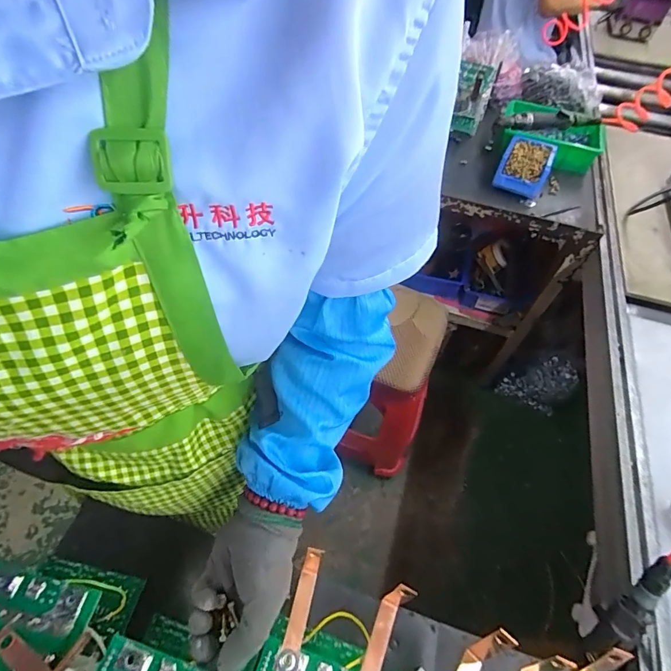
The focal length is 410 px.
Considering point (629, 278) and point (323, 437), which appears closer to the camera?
point (323, 437)

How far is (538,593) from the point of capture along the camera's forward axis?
1126 mm

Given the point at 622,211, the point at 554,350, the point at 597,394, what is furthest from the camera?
the point at 554,350

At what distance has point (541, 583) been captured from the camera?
3.726 ft

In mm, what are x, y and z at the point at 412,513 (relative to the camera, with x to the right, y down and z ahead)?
(237, 545, 1261)

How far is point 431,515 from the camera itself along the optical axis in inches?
49.53

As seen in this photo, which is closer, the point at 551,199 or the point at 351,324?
the point at 351,324

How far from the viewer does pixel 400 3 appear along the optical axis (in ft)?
0.493

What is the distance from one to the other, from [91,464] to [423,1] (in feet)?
1.406

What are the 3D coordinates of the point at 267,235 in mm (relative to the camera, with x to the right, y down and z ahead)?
(-31, -46, 184)

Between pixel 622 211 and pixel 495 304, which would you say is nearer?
pixel 622 211

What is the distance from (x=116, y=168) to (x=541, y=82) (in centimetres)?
136.8

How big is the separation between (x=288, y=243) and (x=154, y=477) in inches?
12.61

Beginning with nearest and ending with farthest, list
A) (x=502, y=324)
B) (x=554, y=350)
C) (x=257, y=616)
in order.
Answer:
(x=257, y=616)
(x=502, y=324)
(x=554, y=350)

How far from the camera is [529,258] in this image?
118.1cm

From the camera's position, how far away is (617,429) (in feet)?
2.117

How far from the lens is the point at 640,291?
0.807 m

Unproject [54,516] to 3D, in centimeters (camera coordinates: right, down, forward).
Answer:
(-78.8, 50.5, 117.1)

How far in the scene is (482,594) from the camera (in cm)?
115.7

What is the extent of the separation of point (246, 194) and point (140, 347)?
0.093 m

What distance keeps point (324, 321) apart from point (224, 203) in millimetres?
171

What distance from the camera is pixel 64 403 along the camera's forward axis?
20.9 cm

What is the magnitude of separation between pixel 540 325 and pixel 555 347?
0.300 ft
